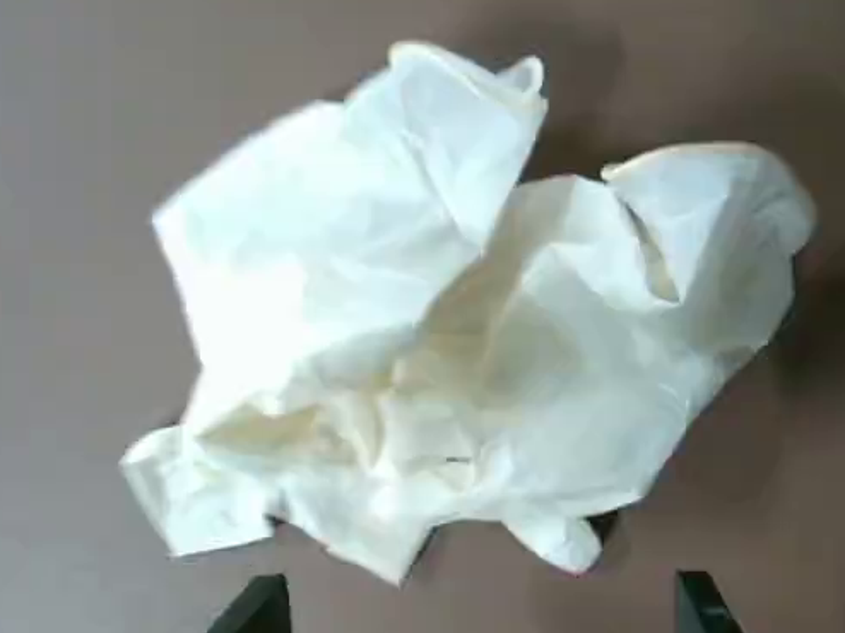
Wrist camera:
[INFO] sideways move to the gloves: 6 millimeters left
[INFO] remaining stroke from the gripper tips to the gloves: 27 millimeters
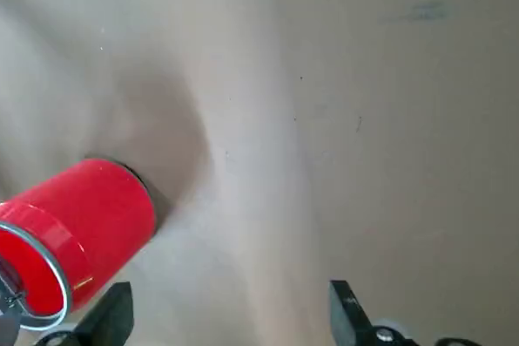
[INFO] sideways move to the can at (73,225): 218 millimeters left
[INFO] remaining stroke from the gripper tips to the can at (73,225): 262 millimeters
